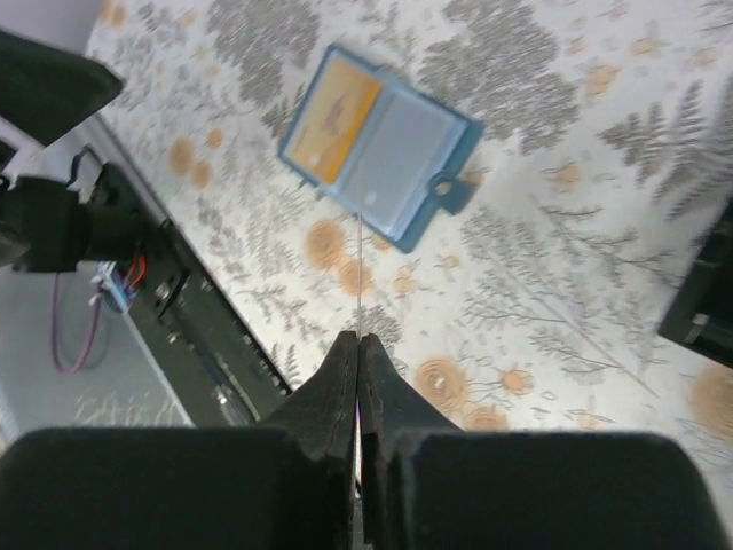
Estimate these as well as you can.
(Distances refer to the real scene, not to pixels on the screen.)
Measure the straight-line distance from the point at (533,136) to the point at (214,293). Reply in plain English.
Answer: Around 0.320 m.
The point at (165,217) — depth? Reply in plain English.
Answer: Somewhere near 0.529 m.
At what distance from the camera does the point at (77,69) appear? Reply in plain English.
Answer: Estimated at 0.187 m.
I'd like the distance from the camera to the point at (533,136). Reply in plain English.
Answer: Looks like 0.315 m.
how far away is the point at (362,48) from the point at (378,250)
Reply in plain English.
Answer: approx 0.159 m
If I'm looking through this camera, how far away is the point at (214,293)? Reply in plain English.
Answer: Somewhere near 0.480 m.
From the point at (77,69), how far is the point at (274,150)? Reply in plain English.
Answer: Just about 0.256 m.
